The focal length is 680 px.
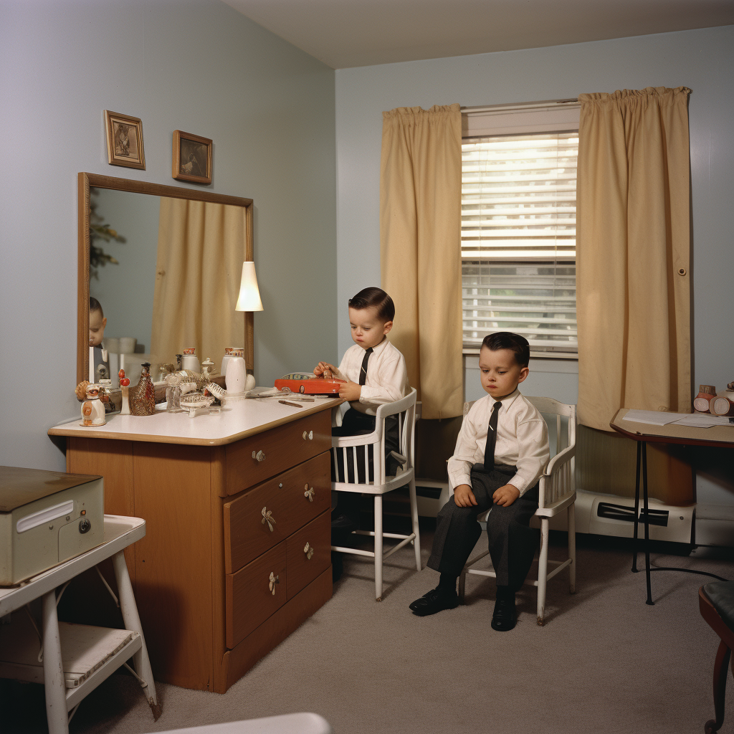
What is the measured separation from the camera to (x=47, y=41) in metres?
1.99

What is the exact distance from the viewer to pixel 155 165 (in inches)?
96.7

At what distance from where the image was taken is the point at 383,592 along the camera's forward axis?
9.18ft

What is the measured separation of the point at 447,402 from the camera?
3.53m

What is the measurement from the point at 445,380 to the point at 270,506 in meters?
1.52

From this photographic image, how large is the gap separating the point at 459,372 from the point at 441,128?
4.10ft

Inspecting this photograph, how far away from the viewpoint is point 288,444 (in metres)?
2.35

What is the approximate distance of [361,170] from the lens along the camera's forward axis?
3744 millimetres

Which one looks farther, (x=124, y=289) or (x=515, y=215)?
(x=515, y=215)

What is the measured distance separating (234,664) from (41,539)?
2.68ft

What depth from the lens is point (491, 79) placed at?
3447 mm

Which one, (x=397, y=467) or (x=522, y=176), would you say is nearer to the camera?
(x=397, y=467)

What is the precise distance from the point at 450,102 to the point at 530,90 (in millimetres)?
408

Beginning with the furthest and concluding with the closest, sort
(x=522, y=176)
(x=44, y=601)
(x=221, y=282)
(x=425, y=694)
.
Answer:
(x=522, y=176)
(x=221, y=282)
(x=425, y=694)
(x=44, y=601)

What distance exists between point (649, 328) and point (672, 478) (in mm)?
725

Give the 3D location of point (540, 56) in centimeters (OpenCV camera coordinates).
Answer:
(86, -154, 336)

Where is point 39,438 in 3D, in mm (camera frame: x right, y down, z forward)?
(-983, 214, 2037)

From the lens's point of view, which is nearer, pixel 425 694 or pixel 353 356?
pixel 425 694

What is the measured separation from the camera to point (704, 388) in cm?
301

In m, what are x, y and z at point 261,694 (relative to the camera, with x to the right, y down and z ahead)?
(-0.32, 0.99, 2.04)

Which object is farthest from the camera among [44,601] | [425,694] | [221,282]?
[221,282]

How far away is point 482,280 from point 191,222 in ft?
5.37

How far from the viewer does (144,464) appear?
204 centimetres
